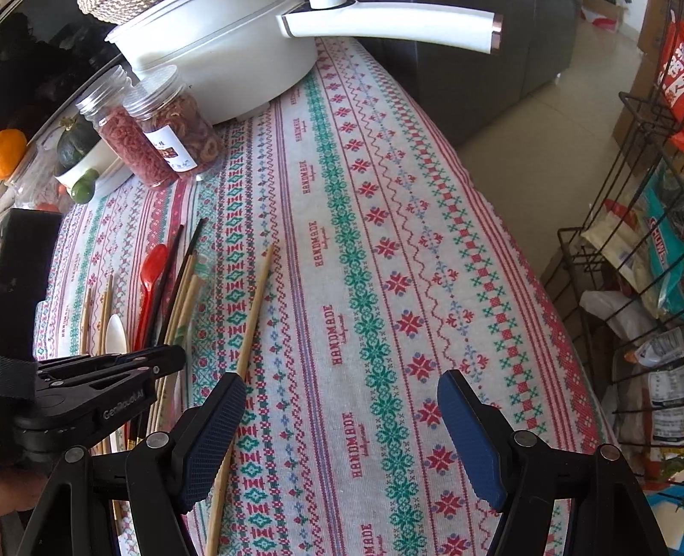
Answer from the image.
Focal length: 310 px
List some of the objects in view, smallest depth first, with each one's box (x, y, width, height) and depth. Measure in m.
- clear jar with lid: [123, 65, 101, 115], 0.204 m
- clear jar with lid: [77, 65, 101, 123], 0.223 m
- wooden chopstick: [80, 287, 13, 67], 0.250 m
- red plastic spoon: [134, 244, 34, 107], 0.251 m
- white bowl: [56, 140, 77, 59], 0.289 m

